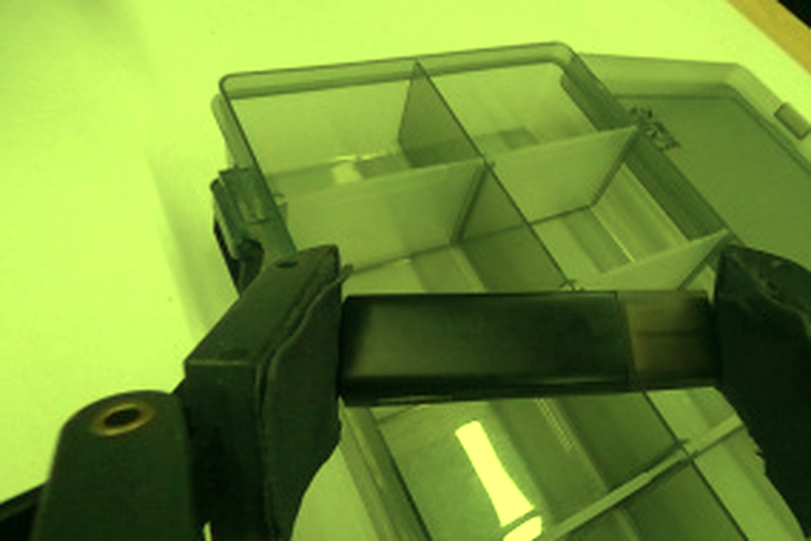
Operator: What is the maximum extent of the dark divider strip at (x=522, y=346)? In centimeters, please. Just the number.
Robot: 5.1
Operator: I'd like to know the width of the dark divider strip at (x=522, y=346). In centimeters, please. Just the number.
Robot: 1.4
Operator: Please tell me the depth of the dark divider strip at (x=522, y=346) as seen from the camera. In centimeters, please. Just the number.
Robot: 8.5
